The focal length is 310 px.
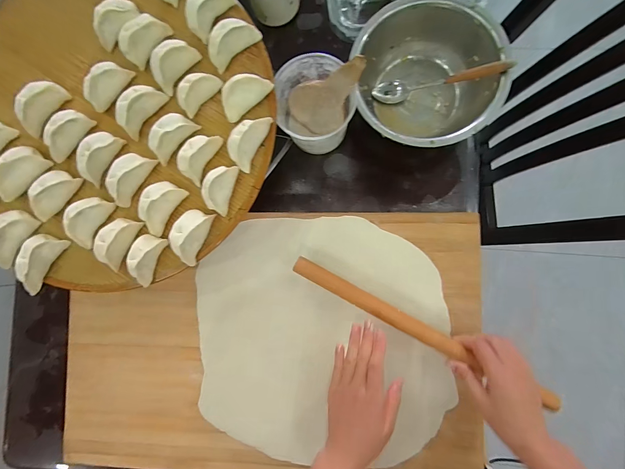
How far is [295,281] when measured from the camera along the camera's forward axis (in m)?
0.48

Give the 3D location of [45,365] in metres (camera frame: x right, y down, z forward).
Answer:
(-0.463, 0.227, 0.535)

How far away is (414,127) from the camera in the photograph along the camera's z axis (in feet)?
1.63

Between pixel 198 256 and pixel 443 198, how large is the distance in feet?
1.23

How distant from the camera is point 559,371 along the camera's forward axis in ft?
4.49

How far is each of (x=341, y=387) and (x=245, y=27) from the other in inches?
18.37

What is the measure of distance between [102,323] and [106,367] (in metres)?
0.08

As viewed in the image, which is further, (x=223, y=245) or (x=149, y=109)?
(x=223, y=245)

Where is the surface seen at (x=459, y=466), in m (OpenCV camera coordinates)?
(0.218, 0.344, 0.457)

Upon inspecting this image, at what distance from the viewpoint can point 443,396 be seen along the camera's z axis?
461 mm

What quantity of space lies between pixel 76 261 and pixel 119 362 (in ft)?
0.74

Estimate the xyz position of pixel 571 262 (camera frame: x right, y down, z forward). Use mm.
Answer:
(1102, 119, 1312)

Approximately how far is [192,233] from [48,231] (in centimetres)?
21.6

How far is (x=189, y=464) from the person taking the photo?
49.7 centimetres

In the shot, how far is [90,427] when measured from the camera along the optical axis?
0.52 metres

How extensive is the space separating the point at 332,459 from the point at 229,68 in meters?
0.50

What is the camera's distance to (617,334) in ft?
4.00

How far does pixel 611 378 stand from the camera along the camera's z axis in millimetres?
1248

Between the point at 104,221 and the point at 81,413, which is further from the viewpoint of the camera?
the point at 81,413

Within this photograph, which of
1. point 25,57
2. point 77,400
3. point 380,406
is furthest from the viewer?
point 77,400

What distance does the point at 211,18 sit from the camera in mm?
389

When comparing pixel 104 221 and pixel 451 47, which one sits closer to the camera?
pixel 104 221

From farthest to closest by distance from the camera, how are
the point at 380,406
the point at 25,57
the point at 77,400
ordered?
the point at 77,400 > the point at 25,57 > the point at 380,406
